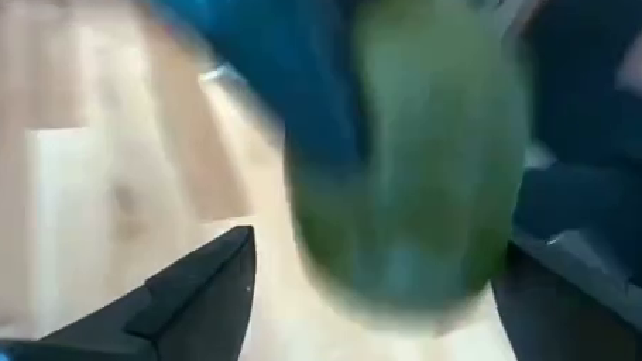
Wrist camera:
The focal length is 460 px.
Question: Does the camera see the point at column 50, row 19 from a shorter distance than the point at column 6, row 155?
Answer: Nope.

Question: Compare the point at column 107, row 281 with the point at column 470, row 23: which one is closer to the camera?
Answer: The point at column 470, row 23.

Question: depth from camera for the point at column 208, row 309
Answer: About 0.076 meters.

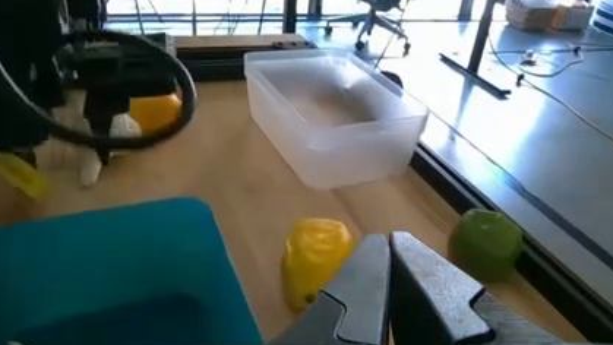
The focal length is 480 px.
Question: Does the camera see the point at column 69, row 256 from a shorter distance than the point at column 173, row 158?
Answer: Yep.

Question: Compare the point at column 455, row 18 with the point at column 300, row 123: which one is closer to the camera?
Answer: The point at column 300, row 123.

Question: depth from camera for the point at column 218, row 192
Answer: About 0.408 meters.

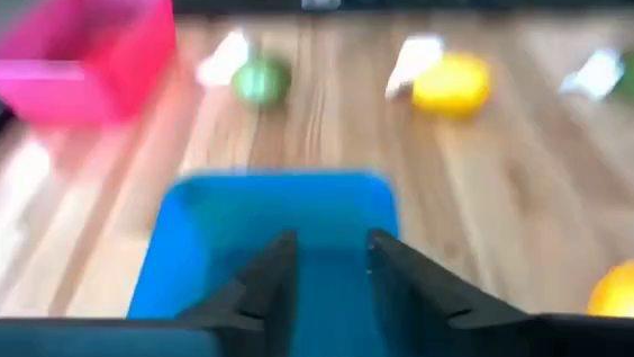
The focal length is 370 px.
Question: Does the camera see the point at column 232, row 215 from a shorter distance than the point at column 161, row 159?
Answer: Yep.

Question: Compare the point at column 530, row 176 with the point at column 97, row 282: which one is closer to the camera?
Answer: The point at column 97, row 282.

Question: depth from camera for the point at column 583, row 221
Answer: About 0.266 meters.

